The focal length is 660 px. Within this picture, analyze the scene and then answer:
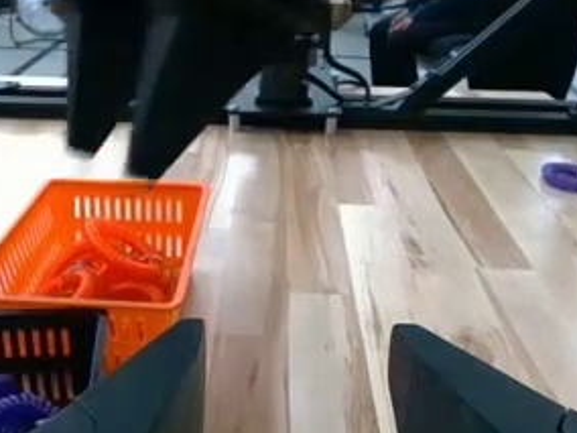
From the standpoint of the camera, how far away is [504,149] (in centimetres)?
69.5

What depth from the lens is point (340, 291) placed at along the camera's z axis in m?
0.43

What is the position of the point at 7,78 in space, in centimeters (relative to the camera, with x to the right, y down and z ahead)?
(-34.7, -17.0, 79.6)

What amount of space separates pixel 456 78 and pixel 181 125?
1.860 feet

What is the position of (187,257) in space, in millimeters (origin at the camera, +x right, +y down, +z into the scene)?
(-57, 23, 365)

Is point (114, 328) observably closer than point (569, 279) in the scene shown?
Yes

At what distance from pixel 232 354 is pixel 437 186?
0.30 metres

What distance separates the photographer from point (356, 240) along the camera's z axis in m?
0.50

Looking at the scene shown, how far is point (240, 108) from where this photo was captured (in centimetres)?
72.5

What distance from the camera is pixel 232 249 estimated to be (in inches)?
18.92

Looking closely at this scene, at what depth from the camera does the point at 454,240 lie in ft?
1.66

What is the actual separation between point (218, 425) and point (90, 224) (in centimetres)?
18.9

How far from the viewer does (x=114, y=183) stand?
17.32 inches

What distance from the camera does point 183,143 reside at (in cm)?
21.8

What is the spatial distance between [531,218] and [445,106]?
0.25 metres

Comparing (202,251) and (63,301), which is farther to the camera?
(202,251)

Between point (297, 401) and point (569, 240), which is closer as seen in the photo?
point (297, 401)
